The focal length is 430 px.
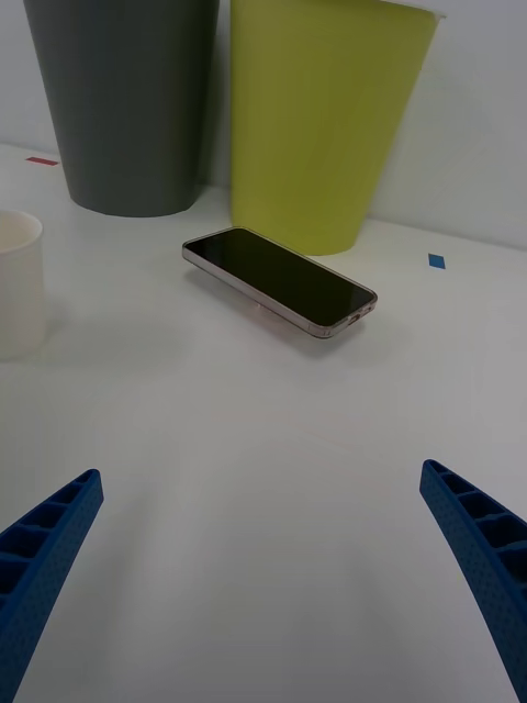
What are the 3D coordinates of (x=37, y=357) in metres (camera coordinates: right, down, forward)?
(-0.156, 0.003, 0.299)

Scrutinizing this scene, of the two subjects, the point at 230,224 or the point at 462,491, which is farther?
the point at 230,224

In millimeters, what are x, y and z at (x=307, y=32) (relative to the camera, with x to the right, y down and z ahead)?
(37, -259, 345)

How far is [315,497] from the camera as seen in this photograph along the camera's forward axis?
24.0cm

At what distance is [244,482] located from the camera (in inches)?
9.48

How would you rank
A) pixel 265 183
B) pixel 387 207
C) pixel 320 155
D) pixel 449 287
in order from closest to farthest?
pixel 320 155, pixel 265 183, pixel 449 287, pixel 387 207

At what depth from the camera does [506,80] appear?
0.480 meters

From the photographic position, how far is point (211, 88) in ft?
1.732

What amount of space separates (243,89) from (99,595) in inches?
16.54

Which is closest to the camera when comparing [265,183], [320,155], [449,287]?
[320,155]

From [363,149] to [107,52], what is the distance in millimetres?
253

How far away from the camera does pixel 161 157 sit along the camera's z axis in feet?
1.540

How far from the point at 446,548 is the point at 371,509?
42 mm

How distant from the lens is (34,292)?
0.942 feet

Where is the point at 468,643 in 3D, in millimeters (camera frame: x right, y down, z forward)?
(92, 129, 190)

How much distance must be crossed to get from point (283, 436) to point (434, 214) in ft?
1.503

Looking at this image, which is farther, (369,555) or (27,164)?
(27,164)

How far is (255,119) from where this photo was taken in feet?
1.342

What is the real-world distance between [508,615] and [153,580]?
0.152 m

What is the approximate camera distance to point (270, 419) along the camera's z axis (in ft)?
0.923

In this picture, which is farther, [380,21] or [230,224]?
[230,224]

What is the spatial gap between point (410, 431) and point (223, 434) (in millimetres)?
125

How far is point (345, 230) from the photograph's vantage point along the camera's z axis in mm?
485
